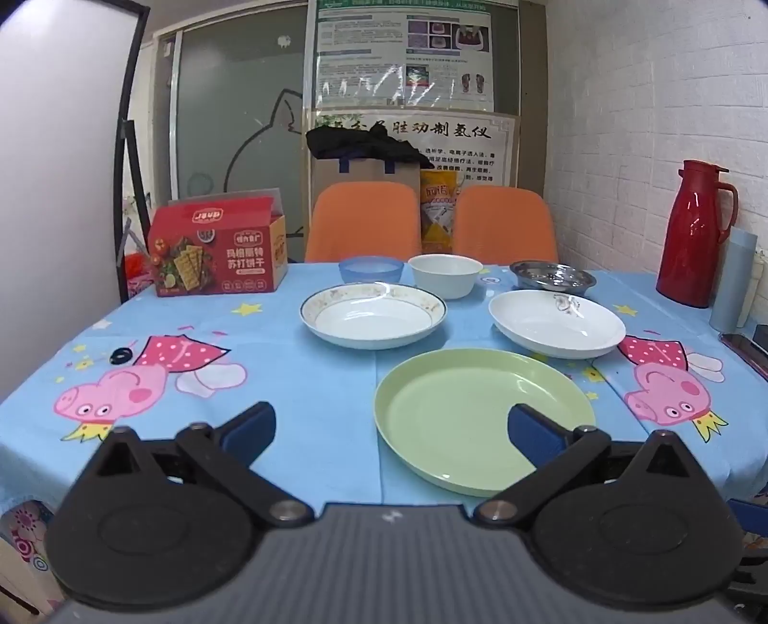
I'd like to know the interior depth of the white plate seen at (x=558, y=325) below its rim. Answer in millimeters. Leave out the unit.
27
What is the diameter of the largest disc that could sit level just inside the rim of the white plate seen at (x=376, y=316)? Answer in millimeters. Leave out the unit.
162
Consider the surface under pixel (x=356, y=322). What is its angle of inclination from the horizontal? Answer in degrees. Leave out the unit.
4
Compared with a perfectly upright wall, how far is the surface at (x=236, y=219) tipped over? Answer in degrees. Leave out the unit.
43
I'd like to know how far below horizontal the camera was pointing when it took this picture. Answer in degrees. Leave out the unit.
23
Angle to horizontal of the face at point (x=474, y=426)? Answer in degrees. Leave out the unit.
0
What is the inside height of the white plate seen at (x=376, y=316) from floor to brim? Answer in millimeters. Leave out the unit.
24
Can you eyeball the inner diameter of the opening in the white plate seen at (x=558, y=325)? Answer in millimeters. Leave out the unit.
166
